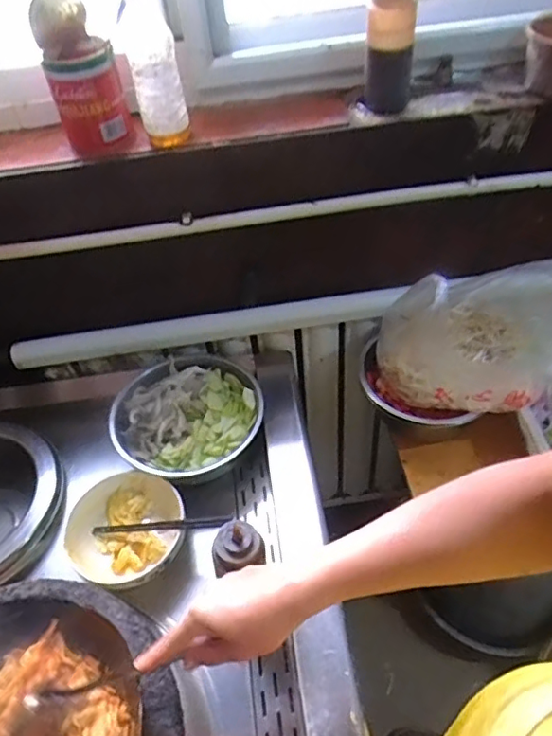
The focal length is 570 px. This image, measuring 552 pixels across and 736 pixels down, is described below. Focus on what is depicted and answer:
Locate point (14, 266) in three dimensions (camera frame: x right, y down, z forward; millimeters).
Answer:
(-429, -166, 939)

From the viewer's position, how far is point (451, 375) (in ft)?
3.022

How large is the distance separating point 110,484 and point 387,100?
696 millimetres

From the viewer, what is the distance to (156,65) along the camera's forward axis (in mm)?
750

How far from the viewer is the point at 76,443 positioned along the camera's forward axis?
107.4cm

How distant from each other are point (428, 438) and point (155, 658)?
0.605 metres

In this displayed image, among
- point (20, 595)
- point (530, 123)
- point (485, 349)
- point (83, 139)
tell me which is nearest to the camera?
point (20, 595)

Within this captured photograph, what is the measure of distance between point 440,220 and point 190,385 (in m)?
0.519

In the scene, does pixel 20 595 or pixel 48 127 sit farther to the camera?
pixel 48 127

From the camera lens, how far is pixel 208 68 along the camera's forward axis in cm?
82.8

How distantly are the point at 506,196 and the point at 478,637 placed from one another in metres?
0.999

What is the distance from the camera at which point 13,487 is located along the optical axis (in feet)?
3.188

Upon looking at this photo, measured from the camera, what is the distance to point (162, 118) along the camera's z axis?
2.564 ft

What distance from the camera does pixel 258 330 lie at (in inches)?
40.60

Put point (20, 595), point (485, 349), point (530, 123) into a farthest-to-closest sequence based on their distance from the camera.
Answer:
1. point (485, 349)
2. point (530, 123)
3. point (20, 595)

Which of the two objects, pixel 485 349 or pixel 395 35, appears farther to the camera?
pixel 485 349

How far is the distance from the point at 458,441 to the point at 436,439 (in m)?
0.037

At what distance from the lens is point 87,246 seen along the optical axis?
927 mm

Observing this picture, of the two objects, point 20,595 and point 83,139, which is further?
point 83,139

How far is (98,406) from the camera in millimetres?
1075

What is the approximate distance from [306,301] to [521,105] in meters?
0.452

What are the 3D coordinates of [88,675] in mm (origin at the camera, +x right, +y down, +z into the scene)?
(-214, 352, 651)

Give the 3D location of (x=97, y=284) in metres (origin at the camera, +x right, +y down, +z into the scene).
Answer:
(-0.302, -0.141, 0.969)
